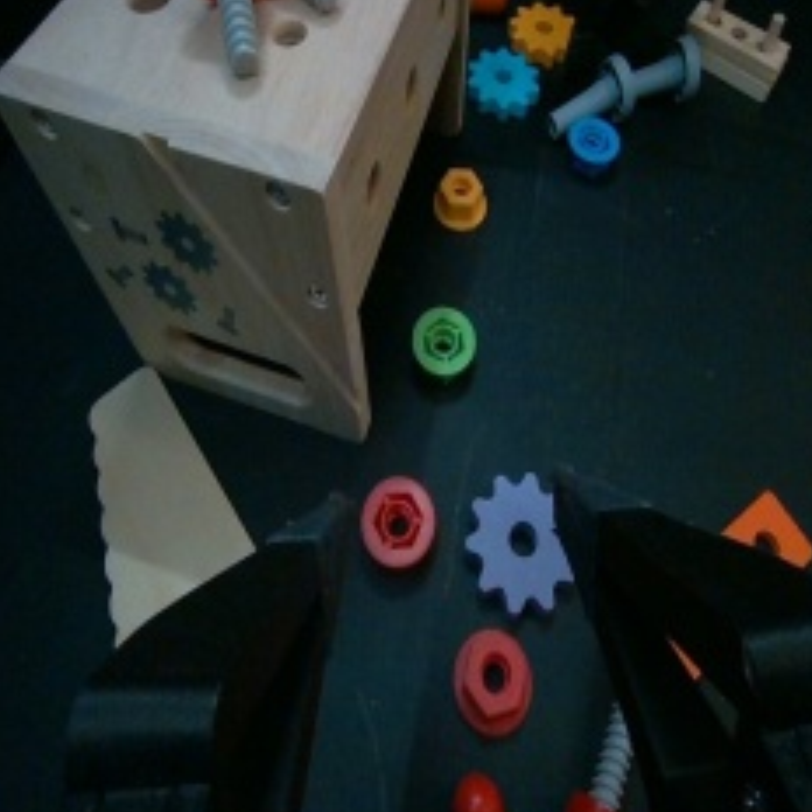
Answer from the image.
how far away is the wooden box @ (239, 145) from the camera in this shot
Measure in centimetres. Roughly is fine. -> 17cm
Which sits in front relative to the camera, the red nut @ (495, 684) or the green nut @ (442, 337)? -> the red nut
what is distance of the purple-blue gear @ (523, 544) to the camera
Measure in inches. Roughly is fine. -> 10in
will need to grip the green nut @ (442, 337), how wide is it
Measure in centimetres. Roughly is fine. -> 3cm
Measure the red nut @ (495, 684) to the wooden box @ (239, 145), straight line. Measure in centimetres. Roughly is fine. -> 18cm
